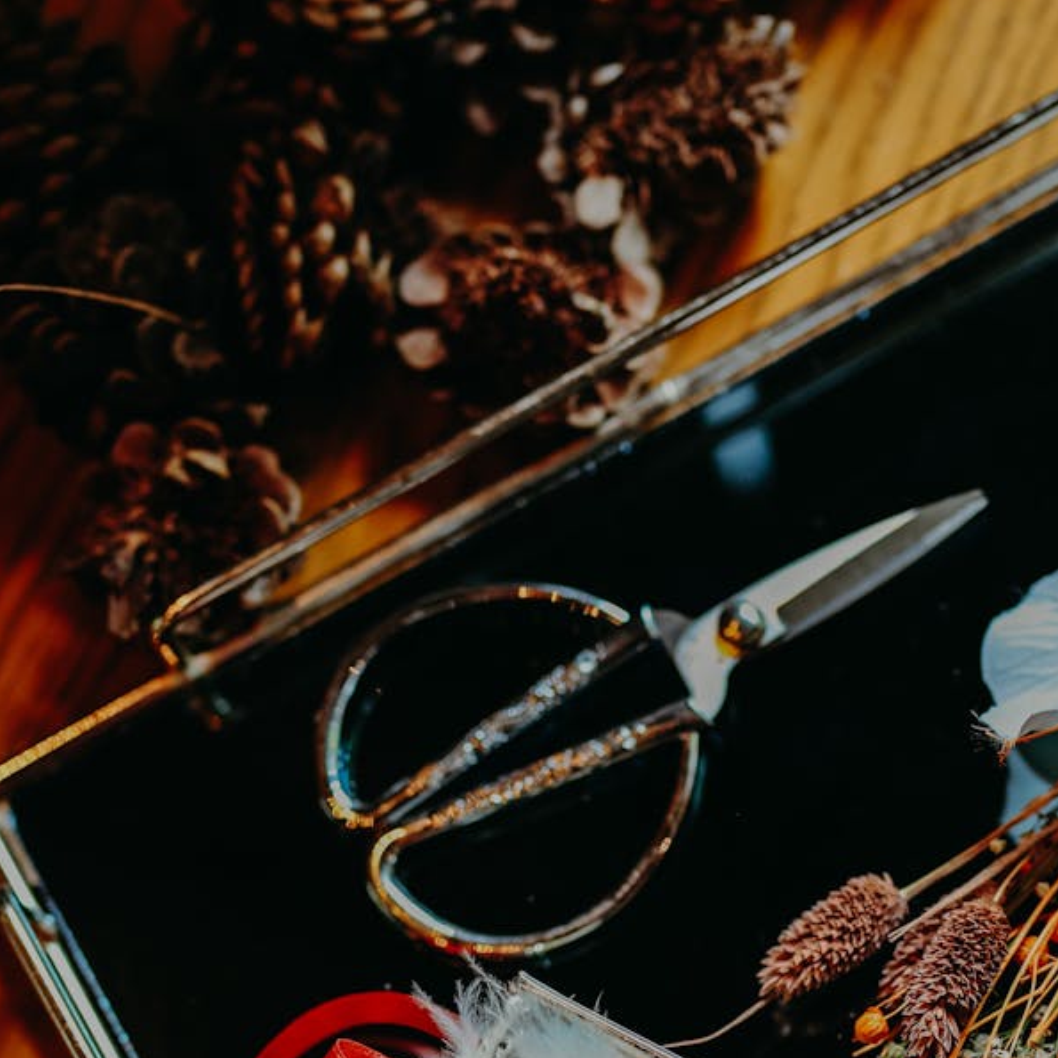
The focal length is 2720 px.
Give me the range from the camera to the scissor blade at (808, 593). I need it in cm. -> 48.6cm.
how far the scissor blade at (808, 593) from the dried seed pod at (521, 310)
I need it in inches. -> 2.9in.
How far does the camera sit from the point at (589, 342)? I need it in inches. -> 19.7in.
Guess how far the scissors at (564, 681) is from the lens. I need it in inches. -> 19.1in.
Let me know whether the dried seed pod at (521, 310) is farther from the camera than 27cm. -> Yes.
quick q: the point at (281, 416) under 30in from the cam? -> Yes.
